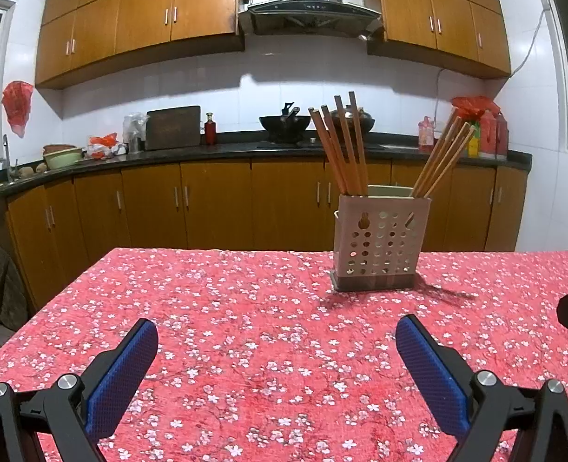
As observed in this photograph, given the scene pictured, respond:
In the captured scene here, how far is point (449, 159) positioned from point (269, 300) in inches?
12.39

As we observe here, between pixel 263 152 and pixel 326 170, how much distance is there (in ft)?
1.112

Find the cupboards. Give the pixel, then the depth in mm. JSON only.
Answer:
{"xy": [139, 14], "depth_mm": 1280}

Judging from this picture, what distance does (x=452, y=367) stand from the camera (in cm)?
7.0

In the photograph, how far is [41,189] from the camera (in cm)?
113.0

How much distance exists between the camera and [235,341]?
12.02 inches

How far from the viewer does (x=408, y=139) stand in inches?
76.97

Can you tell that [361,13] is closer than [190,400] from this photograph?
No

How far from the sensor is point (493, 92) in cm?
171.7

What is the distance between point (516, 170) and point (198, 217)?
6.950 ft

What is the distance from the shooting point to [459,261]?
49.4 centimetres

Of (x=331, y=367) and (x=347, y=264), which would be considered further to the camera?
(x=347, y=264)

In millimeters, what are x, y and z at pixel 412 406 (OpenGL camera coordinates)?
(119, -160, -208)

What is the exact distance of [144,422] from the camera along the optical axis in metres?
0.187

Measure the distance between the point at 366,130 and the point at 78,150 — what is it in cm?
208.7

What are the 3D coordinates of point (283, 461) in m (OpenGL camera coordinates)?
(0.001, -0.174, -0.166)

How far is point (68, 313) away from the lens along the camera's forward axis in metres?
0.318

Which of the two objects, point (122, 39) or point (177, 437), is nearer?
point (177, 437)
